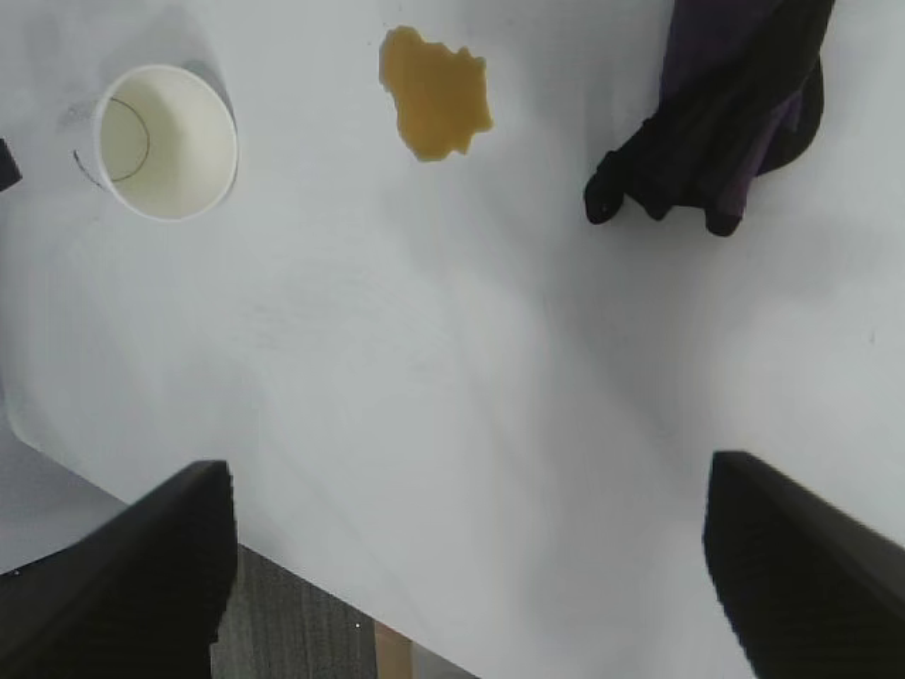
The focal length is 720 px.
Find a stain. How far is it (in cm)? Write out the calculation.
Position in the image: (434, 84)
Endpoints: (429, 43), (443, 157)
Span in the image = sqrt((443 - 429)^2 + (157 - 43)^2) = 115 px
Physical span ≈ 5.2 cm
Distance from the camera = focal length * physical span / span in the image = 720 * 5.2 / 115 = 32.6 cm
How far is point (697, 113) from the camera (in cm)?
24.0
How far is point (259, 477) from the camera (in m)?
0.474
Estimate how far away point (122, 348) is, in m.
0.549
